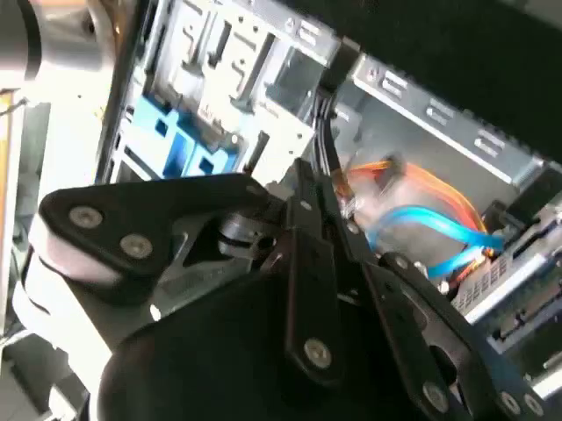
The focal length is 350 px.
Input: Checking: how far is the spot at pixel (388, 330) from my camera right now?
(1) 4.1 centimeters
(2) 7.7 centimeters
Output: 2
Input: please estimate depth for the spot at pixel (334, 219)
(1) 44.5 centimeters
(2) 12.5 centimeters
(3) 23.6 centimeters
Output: 2
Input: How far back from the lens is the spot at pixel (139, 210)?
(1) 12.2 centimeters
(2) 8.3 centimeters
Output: 2
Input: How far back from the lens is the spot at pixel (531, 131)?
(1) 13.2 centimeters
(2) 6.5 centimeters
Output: 1
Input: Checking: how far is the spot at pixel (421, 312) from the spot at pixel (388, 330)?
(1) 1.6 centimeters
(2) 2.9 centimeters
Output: 2
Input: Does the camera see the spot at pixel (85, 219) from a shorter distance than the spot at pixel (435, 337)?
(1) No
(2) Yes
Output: 2
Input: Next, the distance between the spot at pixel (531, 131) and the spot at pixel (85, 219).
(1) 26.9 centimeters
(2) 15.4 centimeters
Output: 2
